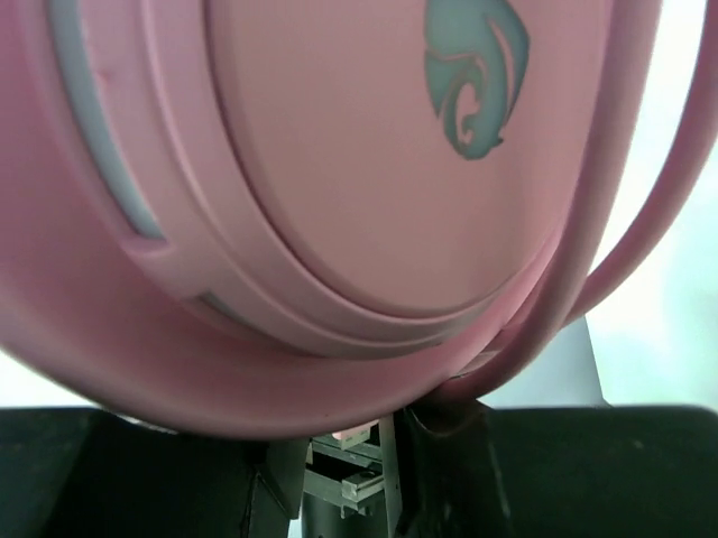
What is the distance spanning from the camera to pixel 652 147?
0.896 feet

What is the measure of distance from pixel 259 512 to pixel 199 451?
31mm

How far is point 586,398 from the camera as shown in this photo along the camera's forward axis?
1.909 ft

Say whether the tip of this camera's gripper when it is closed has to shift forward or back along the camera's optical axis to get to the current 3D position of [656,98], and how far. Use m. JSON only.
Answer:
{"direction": "forward", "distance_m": 0.106}

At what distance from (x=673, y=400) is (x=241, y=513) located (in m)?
0.36

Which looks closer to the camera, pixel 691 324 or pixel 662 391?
pixel 691 324

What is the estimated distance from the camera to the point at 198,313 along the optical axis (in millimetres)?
62

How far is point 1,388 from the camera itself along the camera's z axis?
602 millimetres

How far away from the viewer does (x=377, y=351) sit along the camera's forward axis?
72mm

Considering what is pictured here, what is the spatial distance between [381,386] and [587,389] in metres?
0.59

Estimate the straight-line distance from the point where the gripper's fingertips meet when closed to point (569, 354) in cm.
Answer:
53.0

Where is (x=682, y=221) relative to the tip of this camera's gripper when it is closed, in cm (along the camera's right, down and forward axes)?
(19.2, -4.9, 10.5)

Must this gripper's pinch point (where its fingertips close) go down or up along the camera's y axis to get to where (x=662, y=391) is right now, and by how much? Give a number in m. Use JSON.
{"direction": "down", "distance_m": 0.073}

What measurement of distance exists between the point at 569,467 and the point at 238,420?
1.83 inches

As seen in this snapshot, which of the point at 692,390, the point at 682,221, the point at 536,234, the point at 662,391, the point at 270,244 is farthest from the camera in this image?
the point at 662,391

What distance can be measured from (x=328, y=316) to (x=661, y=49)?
0.915ft

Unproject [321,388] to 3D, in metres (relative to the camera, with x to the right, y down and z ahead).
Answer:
(-0.007, 0.019, 0.072)

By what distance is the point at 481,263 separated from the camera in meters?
0.08

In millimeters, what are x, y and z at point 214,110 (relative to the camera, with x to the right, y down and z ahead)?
(-16, -18, 49)

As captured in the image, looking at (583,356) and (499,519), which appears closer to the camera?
(499,519)

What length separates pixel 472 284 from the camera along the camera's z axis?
0.254ft

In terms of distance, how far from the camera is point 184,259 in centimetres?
5.6

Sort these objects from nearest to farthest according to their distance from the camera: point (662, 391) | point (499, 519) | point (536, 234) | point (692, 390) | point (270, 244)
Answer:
point (499, 519), point (270, 244), point (536, 234), point (692, 390), point (662, 391)

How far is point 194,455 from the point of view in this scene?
4.7cm

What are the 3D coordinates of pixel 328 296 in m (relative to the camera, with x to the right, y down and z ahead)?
(-0.005, 0.003, 0.061)

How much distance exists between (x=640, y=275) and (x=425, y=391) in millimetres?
324

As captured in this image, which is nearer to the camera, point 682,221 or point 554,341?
point 682,221
